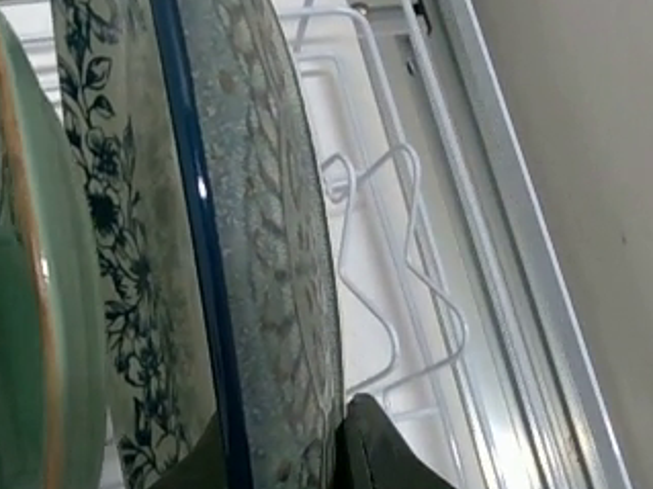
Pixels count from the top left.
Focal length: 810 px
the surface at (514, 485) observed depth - 35.0 cm
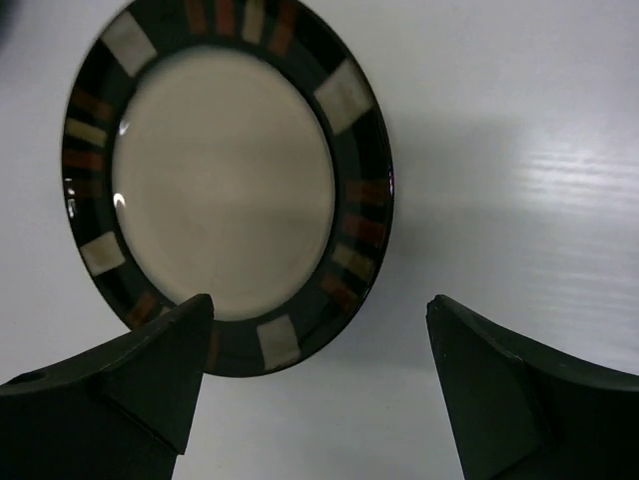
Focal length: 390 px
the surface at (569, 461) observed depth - 6.6 cm
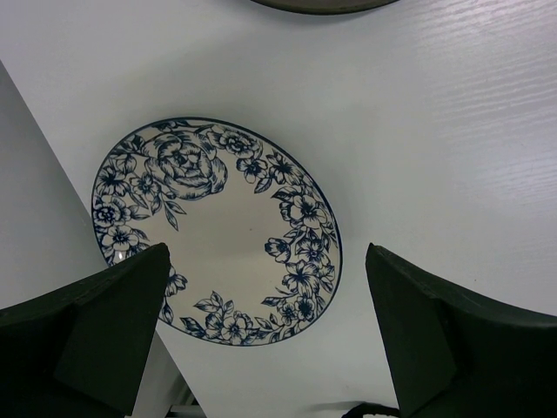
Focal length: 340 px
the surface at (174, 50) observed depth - 24.0 cm
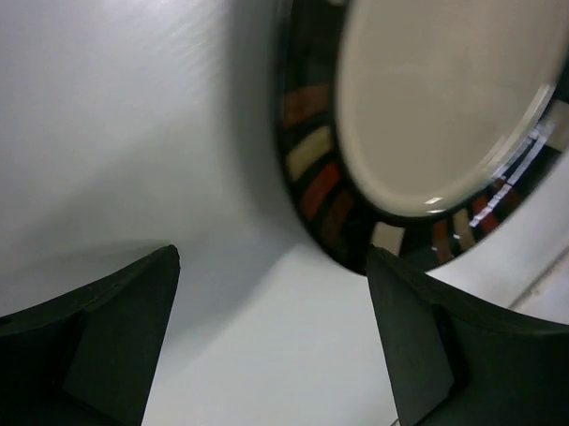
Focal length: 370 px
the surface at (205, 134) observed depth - 13.4 cm
